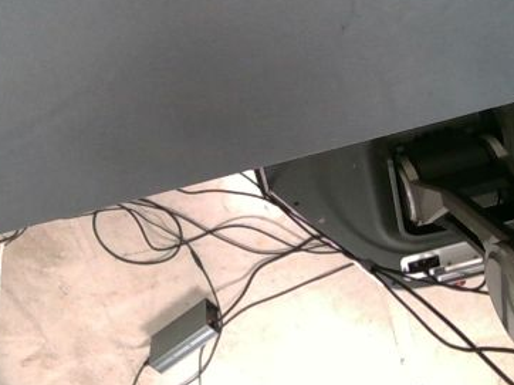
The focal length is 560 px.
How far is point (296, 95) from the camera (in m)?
0.30
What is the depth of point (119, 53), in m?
0.29
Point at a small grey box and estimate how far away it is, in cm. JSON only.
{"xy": [195, 326], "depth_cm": 161.3}
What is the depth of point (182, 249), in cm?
155.9
